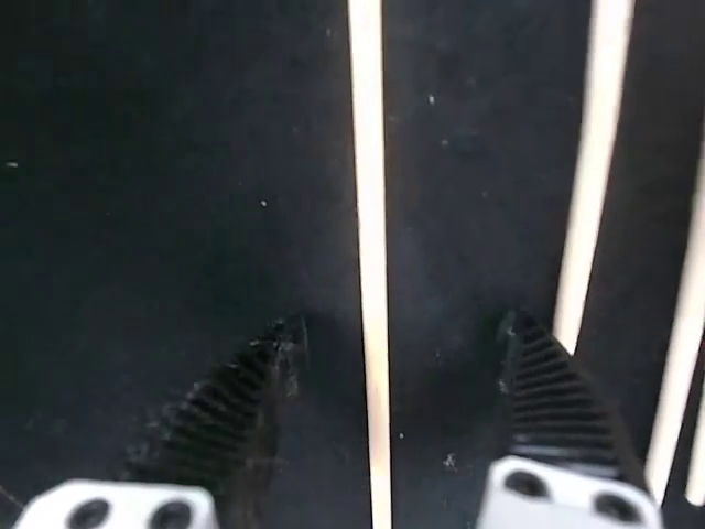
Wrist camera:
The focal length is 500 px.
pixel (68, 450) depth: 15.2 cm.
depth reading for pixel (376, 459): 15.1 cm.
pixel (523, 218) camera distance: 11.3 cm.
